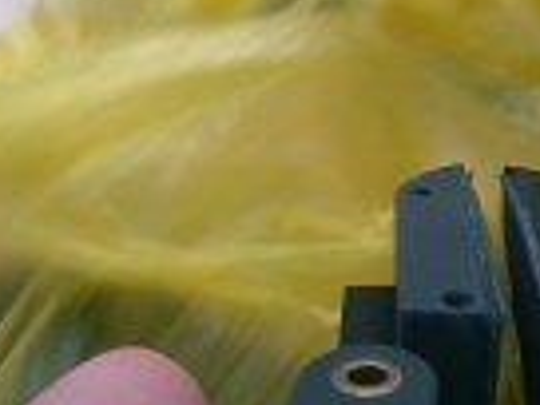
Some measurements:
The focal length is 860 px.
The distance from the camera to point 538,275 is 0.08 meters.
Of point 474,371 and point 450,196, the one nearer the lens is point 474,371.
Seen from the camera, point 359,395 lies at a depth of 0.07 meters.
